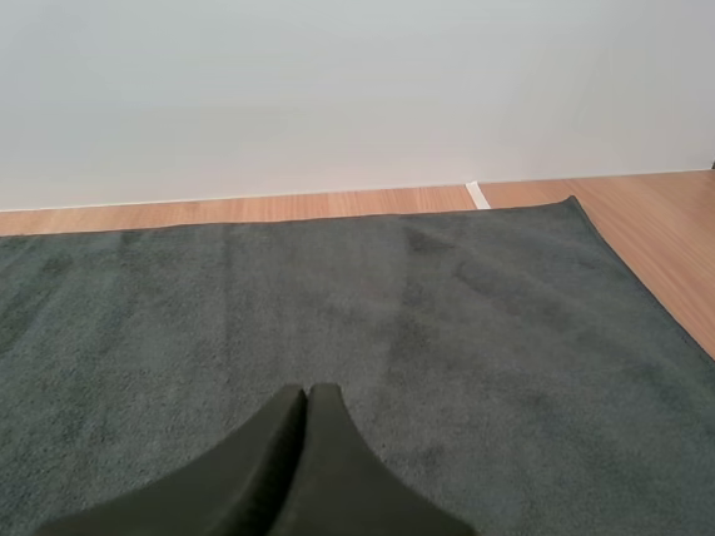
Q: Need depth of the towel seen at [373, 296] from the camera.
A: 34.5 centimetres
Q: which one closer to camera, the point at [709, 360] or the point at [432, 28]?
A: The point at [709, 360]
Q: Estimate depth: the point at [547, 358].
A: 29.0 centimetres
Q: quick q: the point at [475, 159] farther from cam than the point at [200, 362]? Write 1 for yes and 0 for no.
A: 1
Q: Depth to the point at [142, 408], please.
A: 26.8 centimetres
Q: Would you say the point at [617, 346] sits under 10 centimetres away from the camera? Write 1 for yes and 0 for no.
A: 0
